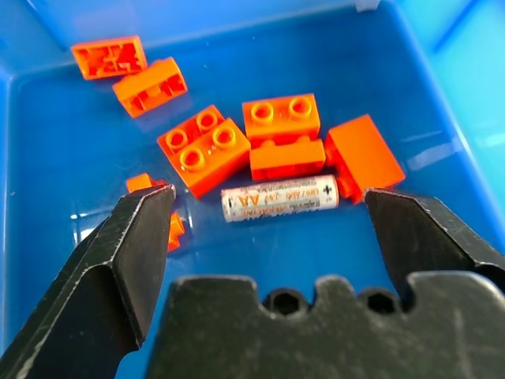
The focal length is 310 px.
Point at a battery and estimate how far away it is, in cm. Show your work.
Position in the image: (278, 198)
Edges: (221, 206), (338, 190)
Size in pixels = sqrt((338 - 221)**2 + (206 - 190)**2) = 118 px
Physical size ~ 4.7 cm
Depth = focal length * physical size / size in pixels = 310 * 4.7 / 118 = 12.3 cm
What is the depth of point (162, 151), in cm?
14.9
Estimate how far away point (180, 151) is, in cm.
13.4
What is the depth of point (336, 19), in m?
0.169
